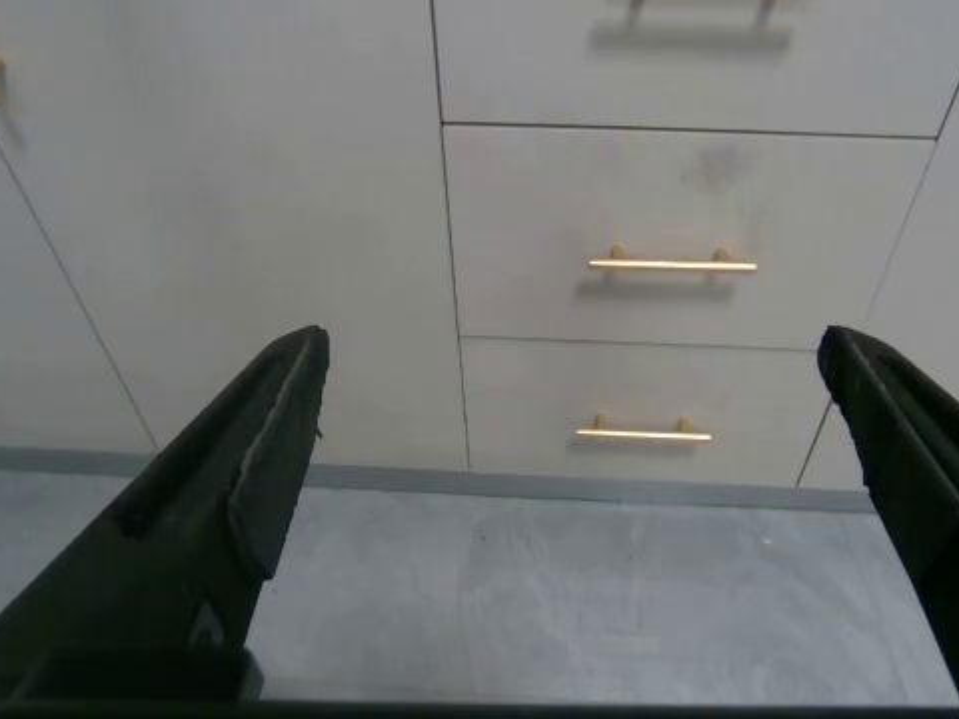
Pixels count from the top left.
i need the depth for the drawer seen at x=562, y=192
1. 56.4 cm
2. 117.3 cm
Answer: 1
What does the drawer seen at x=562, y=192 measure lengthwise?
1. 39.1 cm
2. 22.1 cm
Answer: 1
